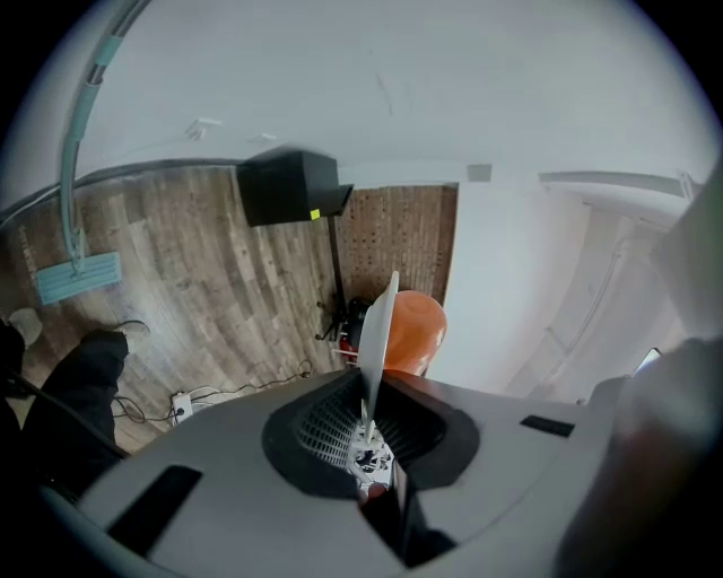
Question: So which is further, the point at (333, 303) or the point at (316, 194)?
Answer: The point at (333, 303) sits farther back.

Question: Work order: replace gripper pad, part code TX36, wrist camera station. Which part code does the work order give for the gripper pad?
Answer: TX36

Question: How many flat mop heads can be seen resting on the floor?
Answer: Just one

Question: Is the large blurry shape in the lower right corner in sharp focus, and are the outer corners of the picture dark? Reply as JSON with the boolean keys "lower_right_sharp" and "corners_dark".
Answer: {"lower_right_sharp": false, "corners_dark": true}

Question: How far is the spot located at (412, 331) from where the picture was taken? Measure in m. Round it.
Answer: Maybe 0.1 m.

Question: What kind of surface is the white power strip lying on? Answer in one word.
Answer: Floor

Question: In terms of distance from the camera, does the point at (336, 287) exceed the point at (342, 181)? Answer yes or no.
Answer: yes

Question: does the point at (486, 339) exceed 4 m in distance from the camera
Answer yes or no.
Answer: no

